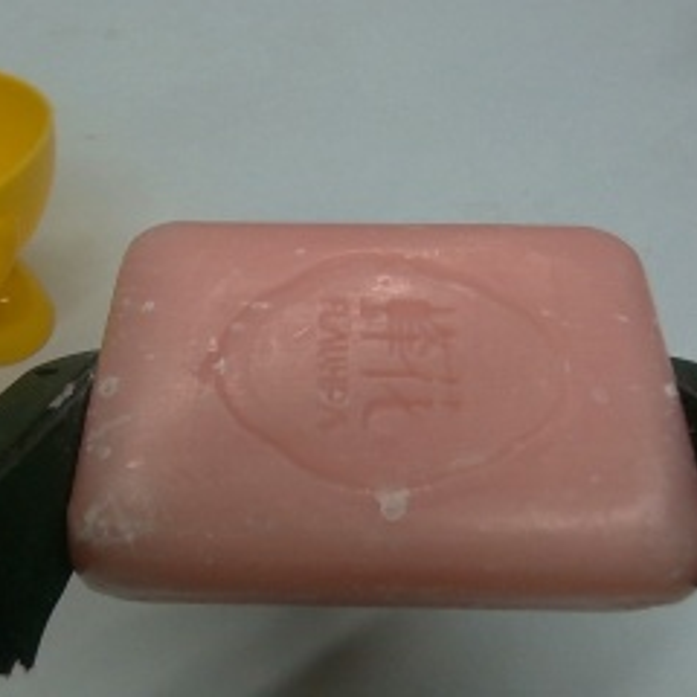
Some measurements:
| the pink soap bar at <387, 425> measured length | 2.8 inches |
| the pink soap bar at <387, 425> width (real) | 1.9 inches |
